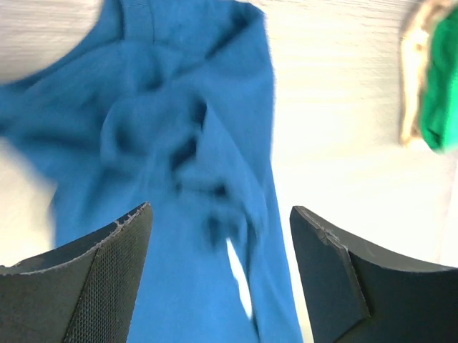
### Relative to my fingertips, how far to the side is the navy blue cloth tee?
Left: 6.1 centimeters

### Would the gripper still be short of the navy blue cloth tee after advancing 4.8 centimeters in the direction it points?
Yes

